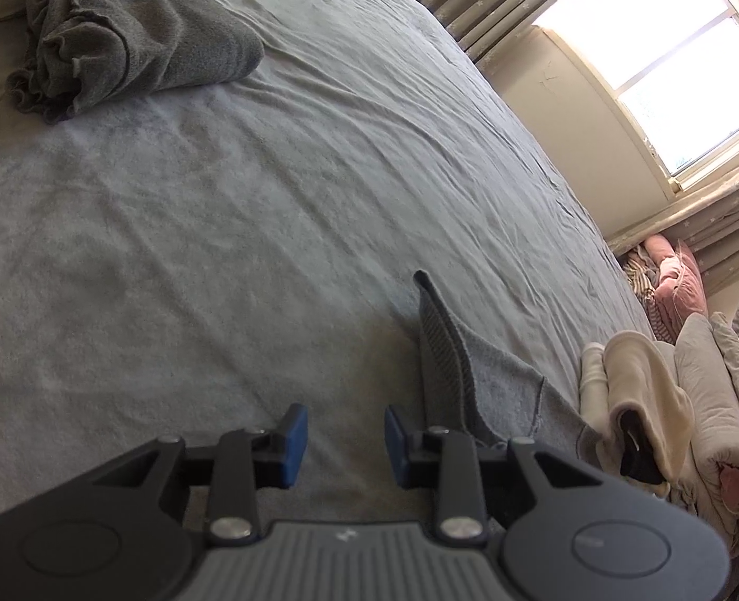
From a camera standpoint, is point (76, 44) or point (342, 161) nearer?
point (76, 44)

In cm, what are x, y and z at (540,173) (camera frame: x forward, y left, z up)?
(95.4, -46.3, 34.5)

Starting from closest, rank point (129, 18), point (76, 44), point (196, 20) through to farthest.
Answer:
1. point (76, 44)
2. point (129, 18)
3. point (196, 20)

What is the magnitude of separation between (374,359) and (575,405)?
0.319m

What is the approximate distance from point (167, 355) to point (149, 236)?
0.058m

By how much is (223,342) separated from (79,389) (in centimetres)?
6.6

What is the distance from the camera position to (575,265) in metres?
0.680

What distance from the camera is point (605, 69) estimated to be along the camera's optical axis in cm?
174.3

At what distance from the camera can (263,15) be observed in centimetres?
35.3

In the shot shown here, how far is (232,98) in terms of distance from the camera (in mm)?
251

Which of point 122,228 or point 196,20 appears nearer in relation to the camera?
point 122,228

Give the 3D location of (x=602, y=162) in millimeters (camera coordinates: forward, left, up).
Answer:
(1932, -1382, 826)

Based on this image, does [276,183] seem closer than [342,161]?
Yes

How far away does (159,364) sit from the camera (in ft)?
0.445

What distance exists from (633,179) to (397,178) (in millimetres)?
2266

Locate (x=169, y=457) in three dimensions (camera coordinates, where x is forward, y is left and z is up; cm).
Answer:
(7.7, 4.6, -3.6)

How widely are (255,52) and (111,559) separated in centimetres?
30.7

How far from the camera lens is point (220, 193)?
0.198m

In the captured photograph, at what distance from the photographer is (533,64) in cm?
187.6

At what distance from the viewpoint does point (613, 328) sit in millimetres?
705

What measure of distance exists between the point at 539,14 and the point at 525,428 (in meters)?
2.301

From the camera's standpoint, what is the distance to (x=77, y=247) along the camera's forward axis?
130 mm

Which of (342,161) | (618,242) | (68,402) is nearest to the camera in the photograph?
(68,402)
